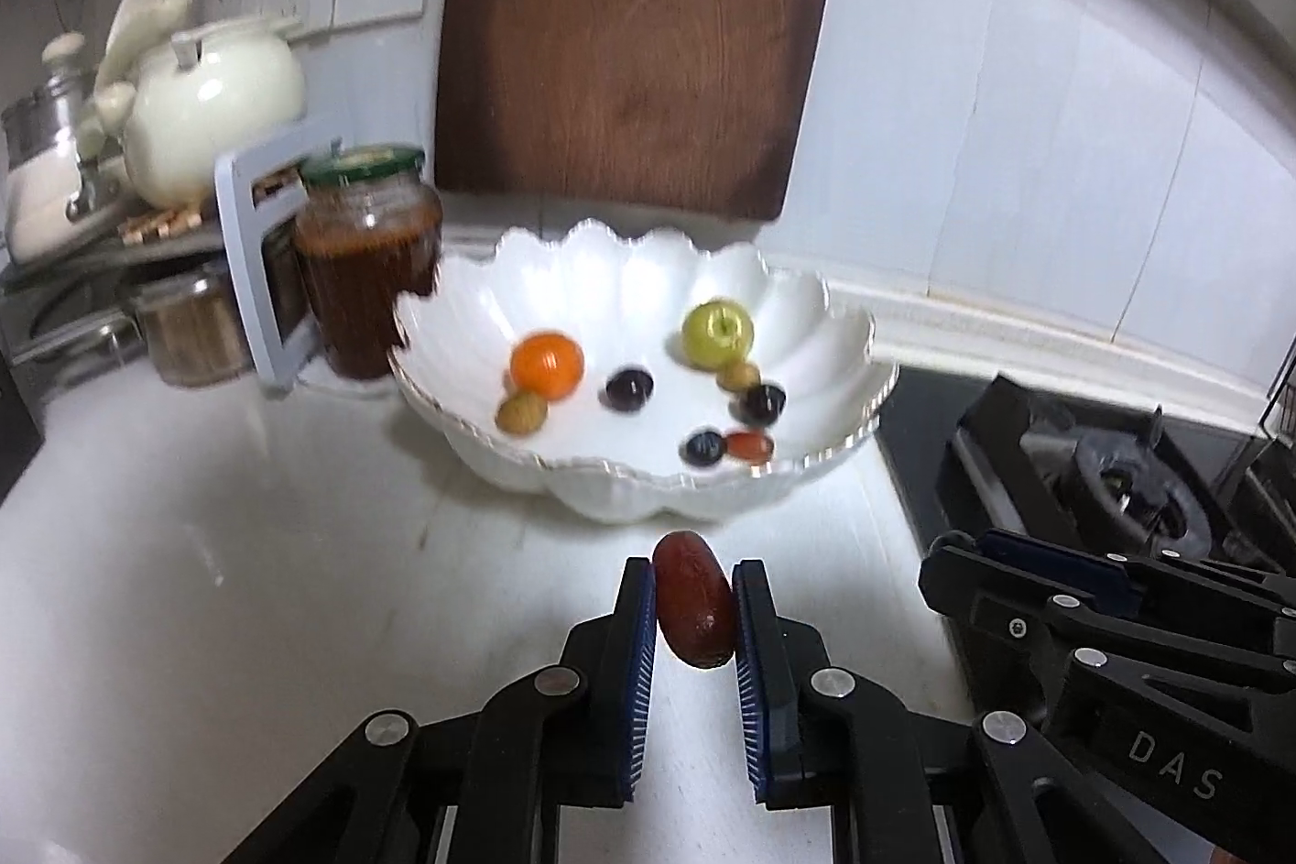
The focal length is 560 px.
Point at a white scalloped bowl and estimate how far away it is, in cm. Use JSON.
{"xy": [595, 287], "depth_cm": 40.7}
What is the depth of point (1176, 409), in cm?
49.2
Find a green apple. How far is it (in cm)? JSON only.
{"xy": [717, 336], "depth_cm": 35.4}
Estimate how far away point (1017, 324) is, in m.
0.470
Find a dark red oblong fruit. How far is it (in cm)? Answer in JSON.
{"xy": [691, 588], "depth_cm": 11.6}
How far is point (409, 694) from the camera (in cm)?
18.4
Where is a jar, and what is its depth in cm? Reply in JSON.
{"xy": [366, 233], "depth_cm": 27.3}
